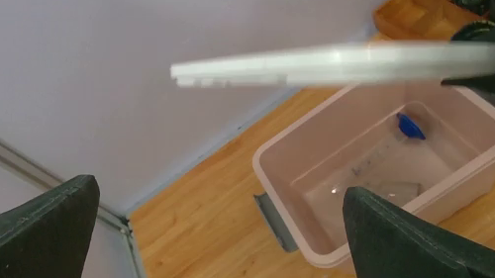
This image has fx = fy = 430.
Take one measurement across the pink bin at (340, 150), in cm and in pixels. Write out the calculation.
Real size ≈ 29.1 cm
Edges: (282, 219), (484, 101)
Size in the image = √((484 - 282)² + (219 - 101)²) = 234 px
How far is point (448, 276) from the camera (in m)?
0.080
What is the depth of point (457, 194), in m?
0.543
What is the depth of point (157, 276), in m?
0.794
